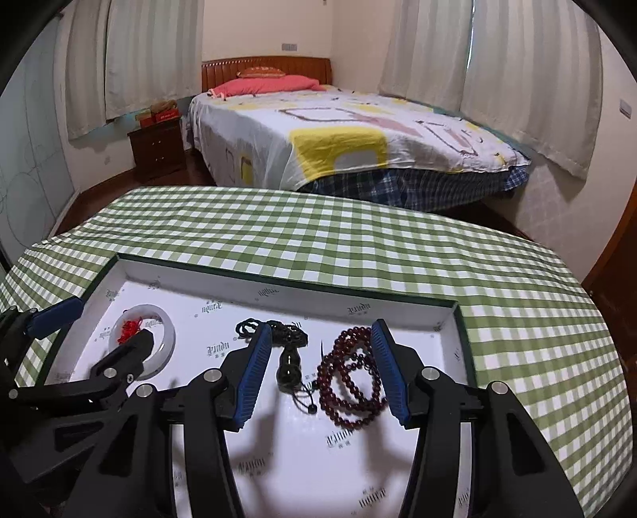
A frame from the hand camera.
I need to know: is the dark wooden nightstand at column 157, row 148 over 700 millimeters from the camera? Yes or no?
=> Yes.
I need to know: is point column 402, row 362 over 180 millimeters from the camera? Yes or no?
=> No.
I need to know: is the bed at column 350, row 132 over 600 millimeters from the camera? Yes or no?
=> No.
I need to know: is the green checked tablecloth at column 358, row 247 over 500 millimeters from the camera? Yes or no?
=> No.
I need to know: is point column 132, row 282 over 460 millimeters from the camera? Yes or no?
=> No.
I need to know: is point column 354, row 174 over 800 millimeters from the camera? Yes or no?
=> No.
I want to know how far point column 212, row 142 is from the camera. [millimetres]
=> 923 millimeters.
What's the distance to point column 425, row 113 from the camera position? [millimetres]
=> 1069 millimeters.
